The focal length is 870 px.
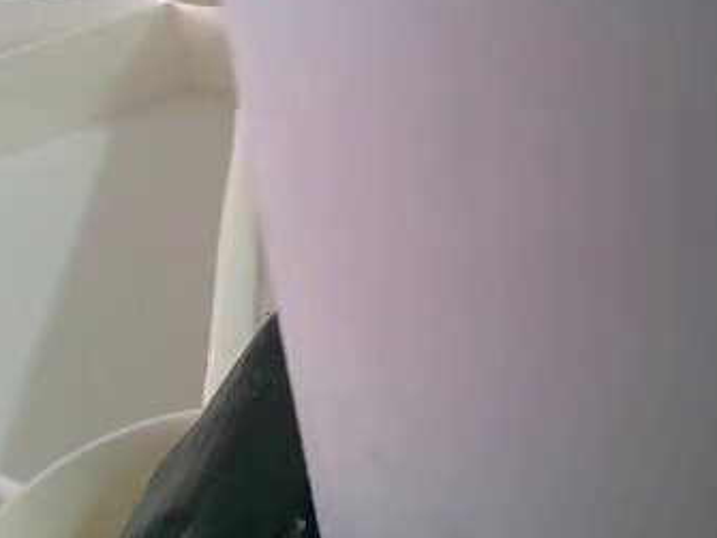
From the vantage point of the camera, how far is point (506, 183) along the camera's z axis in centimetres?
4.7

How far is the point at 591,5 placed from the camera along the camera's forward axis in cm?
4.0

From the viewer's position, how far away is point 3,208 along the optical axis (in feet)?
0.833

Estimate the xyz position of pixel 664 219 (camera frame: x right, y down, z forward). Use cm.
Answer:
(1.6, -0.3, 4.5)

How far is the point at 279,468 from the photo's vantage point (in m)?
0.064

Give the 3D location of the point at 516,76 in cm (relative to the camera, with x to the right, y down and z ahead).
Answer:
(0.8, -1.0, 4.3)

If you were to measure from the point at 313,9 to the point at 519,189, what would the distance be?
15 millimetres

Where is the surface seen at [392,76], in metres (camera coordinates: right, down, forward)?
(0.002, -0.010, 0.046)

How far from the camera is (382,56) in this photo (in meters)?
0.046

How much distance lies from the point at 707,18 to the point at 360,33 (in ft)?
0.059

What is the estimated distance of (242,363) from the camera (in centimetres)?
7.2

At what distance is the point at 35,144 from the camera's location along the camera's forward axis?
275 millimetres

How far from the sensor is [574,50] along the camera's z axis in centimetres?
4.2

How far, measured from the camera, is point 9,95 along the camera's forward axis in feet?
0.896
